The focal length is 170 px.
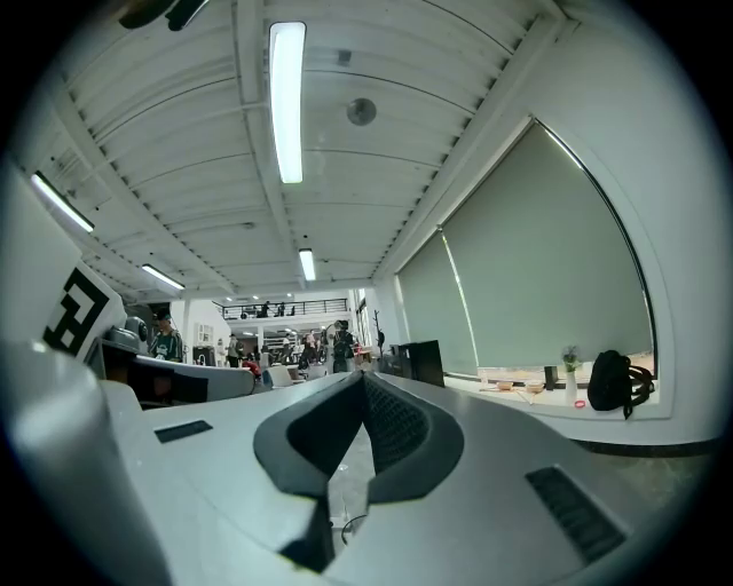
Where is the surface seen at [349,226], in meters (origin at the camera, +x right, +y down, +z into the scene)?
(-0.258, -0.965, 2.533)

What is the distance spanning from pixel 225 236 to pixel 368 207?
216.9cm

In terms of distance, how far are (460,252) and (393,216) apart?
1124 mm

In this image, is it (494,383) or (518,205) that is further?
(494,383)

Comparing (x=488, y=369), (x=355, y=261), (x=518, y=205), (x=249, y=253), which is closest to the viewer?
(x=518, y=205)

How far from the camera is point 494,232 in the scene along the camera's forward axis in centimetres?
146.9

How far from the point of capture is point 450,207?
1890mm

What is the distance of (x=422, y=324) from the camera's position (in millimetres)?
2961

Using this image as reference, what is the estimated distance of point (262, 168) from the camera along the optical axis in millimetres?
1206

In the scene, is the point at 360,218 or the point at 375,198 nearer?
the point at 375,198

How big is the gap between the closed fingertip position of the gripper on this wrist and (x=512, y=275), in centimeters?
183.9

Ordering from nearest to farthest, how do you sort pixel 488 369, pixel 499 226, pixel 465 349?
pixel 499 226 < pixel 488 369 < pixel 465 349

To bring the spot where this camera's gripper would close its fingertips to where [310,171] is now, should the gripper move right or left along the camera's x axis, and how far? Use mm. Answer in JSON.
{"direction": "left", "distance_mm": 571}

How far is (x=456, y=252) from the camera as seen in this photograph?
204.2 centimetres

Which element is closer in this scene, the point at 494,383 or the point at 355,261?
the point at 494,383

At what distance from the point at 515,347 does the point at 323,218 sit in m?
2.707

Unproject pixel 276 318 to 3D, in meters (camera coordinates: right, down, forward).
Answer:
(-3.013, 0.983, 5.351)

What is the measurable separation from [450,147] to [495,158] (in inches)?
19.22

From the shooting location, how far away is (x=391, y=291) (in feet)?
12.260

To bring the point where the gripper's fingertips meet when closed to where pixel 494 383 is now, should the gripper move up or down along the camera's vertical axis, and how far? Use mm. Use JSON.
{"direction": "down", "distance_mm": 1005}

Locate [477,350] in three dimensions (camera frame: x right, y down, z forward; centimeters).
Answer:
(129.8, 72.6, 177.7)

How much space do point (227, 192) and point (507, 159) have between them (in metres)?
2.917

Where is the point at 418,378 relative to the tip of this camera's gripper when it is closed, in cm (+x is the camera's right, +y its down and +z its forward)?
(58.9, 95.1, 167.4)

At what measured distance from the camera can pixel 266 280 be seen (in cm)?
382.7

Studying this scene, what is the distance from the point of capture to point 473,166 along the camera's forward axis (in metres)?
1.388

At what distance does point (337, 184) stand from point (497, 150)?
1690 mm

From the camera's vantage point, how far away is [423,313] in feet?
9.502
